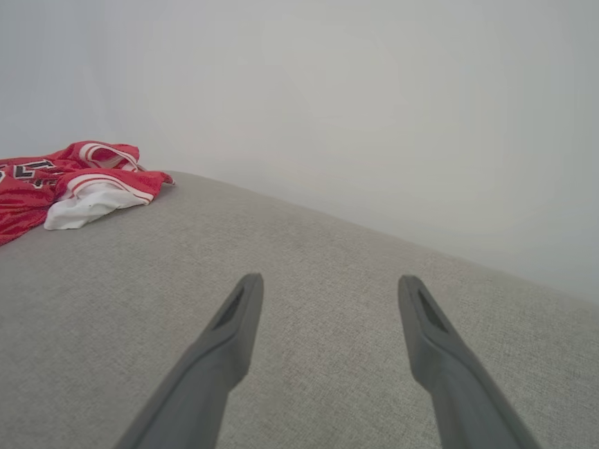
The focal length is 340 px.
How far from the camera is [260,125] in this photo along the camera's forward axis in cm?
60.6

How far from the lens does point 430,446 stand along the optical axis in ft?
0.58

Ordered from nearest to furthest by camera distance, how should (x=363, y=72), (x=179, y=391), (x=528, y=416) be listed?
(x=179, y=391), (x=528, y=416), (x=363, y=72)

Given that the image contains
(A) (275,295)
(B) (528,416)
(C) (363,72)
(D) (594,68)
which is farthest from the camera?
(C) (363,72)

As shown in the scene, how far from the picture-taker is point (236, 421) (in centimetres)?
19.7

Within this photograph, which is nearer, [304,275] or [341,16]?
[304,275]

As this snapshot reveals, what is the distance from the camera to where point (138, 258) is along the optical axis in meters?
0.34

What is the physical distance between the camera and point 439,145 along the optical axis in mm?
446

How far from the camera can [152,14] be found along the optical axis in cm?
65.1

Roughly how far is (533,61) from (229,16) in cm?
44.2

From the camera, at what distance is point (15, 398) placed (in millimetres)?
224

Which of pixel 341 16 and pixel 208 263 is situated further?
pixel 341 16

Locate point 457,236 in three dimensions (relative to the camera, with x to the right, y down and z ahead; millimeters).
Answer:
(228, 17, 481)

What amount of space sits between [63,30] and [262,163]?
2.005 feet

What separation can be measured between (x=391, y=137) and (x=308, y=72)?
158 millimetres

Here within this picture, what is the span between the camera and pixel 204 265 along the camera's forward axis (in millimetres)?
329

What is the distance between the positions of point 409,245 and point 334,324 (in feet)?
0.49

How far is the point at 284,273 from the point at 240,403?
4.91 inches

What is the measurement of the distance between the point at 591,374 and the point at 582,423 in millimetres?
45

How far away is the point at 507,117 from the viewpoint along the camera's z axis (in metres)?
0.39

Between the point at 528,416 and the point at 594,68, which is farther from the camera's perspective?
the point at 594,68

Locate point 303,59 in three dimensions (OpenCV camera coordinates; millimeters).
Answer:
(7, -243, 506)

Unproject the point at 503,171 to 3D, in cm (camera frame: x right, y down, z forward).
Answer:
(25.7, -6.6, 41.4)
